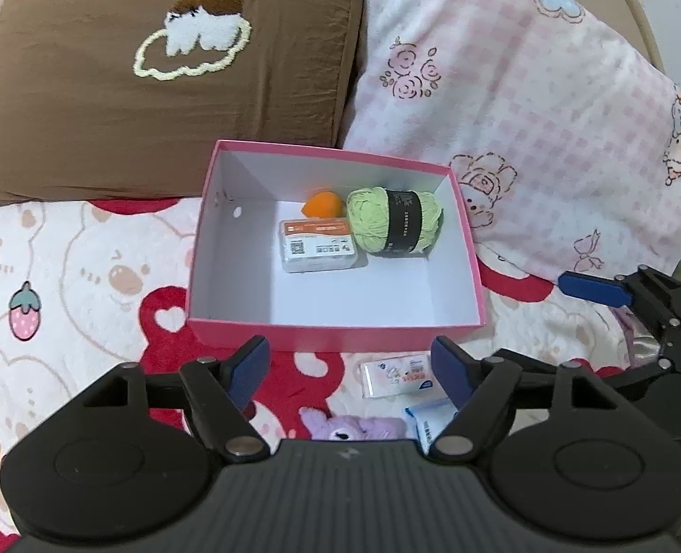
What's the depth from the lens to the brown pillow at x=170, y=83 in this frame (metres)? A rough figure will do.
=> 0.34 metres
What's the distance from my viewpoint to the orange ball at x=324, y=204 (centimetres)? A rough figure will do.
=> 44 centimetres
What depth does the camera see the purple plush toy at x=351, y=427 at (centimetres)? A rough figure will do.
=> 34 centimetres
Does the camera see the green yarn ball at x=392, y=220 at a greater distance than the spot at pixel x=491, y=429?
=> Yes
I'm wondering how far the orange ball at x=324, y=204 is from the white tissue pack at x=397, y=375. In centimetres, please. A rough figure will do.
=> 22 centimetres
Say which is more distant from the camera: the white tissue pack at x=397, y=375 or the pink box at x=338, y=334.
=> The white tissue pack
